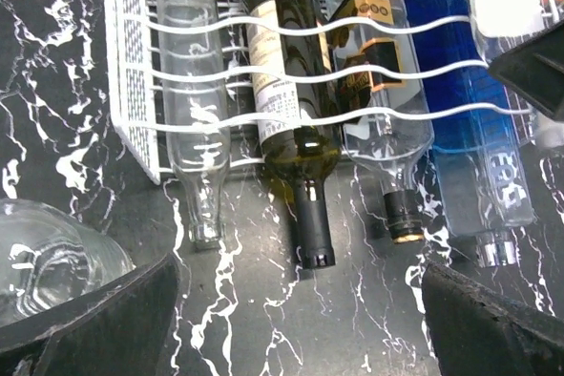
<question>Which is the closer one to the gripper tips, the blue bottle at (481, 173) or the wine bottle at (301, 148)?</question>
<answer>the wine bottle</answer>
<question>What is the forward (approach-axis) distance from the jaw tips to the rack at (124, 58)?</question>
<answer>about 0.175 meters</answer>
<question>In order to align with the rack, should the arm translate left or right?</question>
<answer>left</answer>
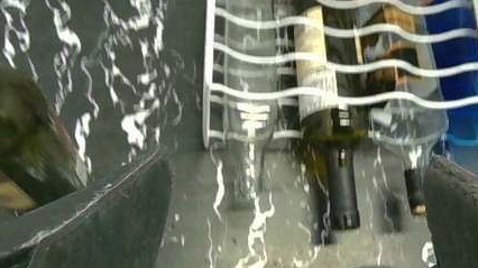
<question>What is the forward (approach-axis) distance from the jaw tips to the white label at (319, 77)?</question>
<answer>about 0.263 meters</answer>
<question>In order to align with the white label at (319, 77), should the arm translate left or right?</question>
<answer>right</answer>
